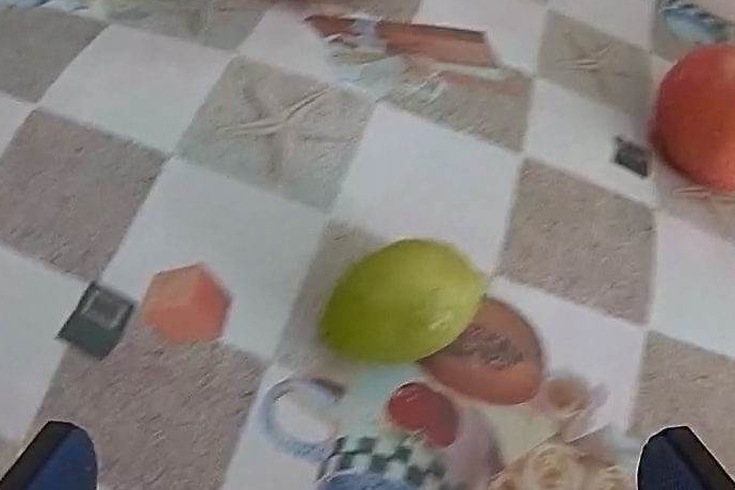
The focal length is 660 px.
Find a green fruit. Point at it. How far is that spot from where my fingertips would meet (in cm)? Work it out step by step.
Where the fingertips would meet: at (360, 406), depth ≈ 13.1 cm
Green fruit: at (406, 300), depth ≈ 20.3 cm
Forward = object depth - fingertip depth = 20.3 - 13.1 = 7.2 cm
Right of the fingertips ≈ 1.4 cm
Down from the fingertips ≈ -1.4 cm
Distance = √(forward² + right² + down²) = √(7.2² + 1.4² + (-1.4)²) = 7.5 cm
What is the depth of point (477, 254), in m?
0.255
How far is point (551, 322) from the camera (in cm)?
24.5
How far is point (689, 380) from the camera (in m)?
0.240
